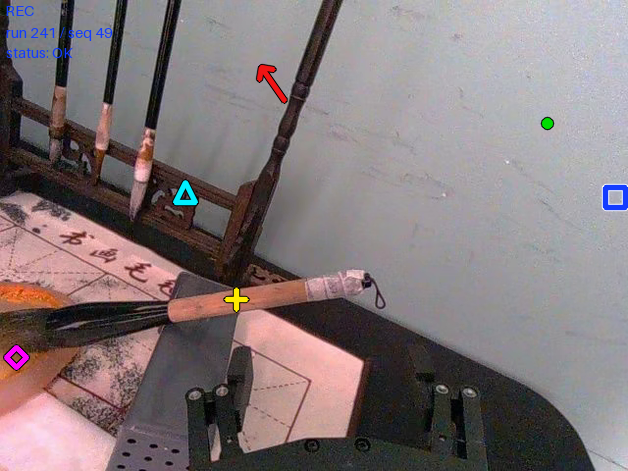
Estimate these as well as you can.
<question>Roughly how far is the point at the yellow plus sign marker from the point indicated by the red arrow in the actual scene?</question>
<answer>0.271 meters</answer>
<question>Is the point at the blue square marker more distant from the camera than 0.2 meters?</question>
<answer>Yes</answer>
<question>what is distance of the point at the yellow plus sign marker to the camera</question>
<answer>0.219 meters</answer>
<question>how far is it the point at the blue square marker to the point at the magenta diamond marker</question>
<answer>0.478 meters</answer>
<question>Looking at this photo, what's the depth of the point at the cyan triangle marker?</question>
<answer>0.326 meters</answer>
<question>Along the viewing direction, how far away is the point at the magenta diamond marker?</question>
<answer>0.228 meters</answer>
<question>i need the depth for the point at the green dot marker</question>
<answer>0.340 meters</answer>
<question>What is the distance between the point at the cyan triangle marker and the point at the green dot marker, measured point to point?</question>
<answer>0.321 meters</answer>
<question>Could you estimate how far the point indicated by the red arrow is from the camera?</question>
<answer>0.392 meters</answer>
